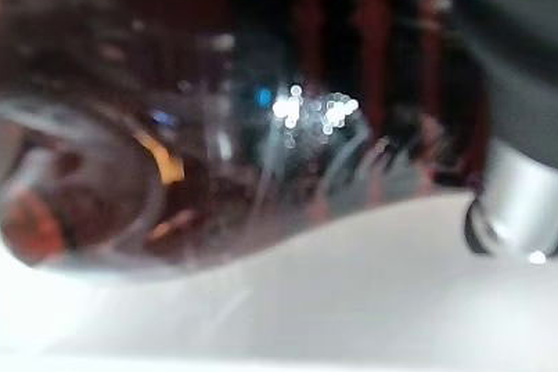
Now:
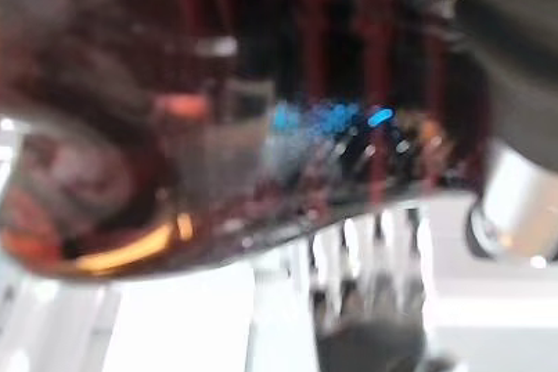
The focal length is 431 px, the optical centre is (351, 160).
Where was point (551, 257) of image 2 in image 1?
on the gripper
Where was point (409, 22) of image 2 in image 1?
moved
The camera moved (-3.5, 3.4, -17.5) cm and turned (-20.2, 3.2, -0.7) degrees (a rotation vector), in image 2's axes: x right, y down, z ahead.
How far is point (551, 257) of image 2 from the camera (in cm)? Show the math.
In image 1: it moves with the camera, so can't triangulate
Depth ≈ 10.5 cm
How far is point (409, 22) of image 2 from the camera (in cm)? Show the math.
In image 1: it moved, so can't triangulate
Depth ≈ 8.5 cm
